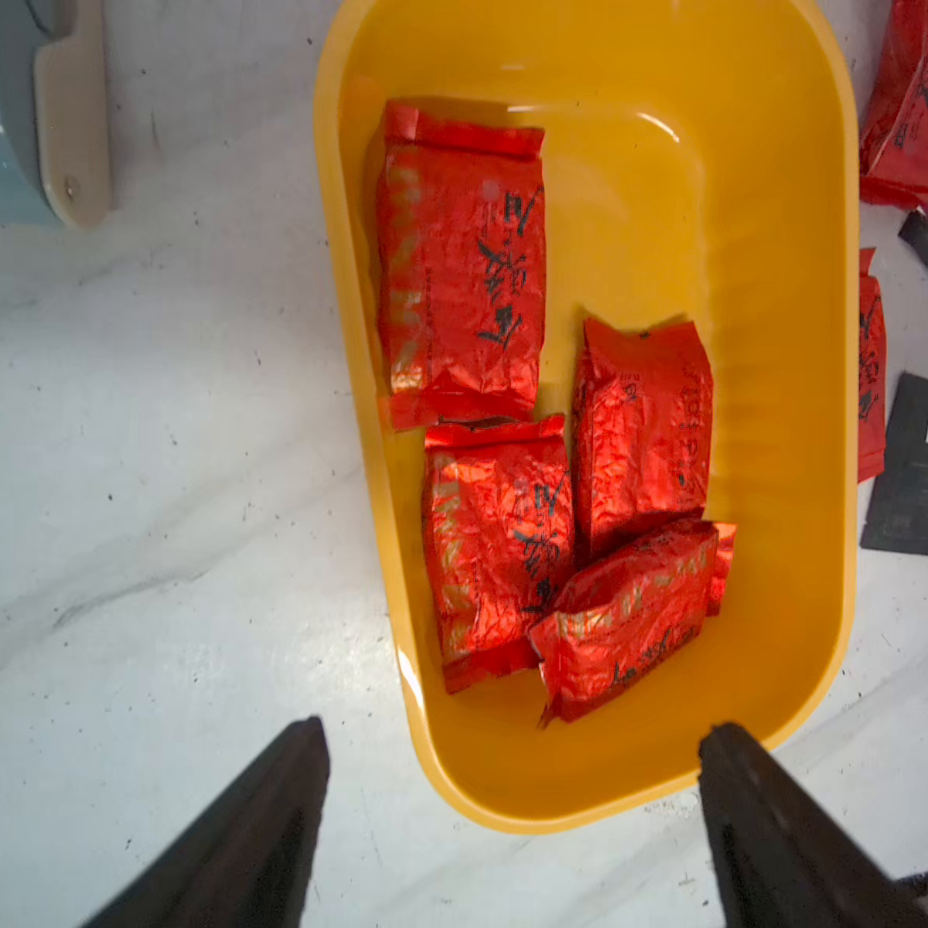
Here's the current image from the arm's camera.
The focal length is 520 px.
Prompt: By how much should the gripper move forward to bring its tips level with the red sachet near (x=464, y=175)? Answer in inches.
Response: About 5.1 in along the axis.

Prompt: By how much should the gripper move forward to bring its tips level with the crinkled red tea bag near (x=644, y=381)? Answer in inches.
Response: About 5.1 in along the axis.

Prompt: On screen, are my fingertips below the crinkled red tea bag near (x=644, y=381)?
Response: Yes.

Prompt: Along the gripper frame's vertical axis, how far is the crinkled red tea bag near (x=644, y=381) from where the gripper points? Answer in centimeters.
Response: Move 2.1 cm up.

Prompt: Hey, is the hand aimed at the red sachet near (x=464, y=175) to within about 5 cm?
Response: no

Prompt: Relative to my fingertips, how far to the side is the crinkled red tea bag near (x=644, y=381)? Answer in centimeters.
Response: 4.8 cm right.

